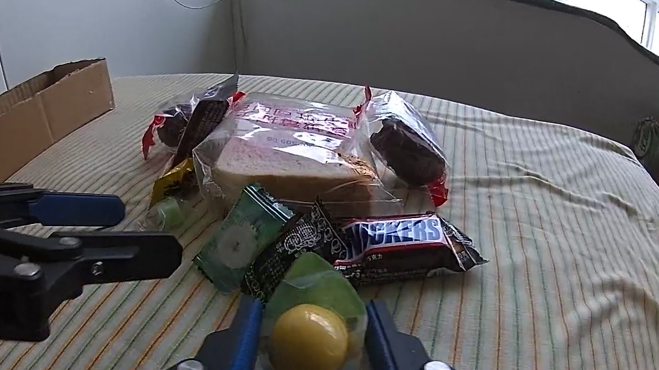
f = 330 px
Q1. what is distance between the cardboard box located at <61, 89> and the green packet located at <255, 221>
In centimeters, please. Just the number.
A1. 29.2

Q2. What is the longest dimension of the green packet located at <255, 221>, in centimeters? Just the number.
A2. 4.5

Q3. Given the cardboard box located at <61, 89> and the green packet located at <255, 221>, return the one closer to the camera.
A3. green packet

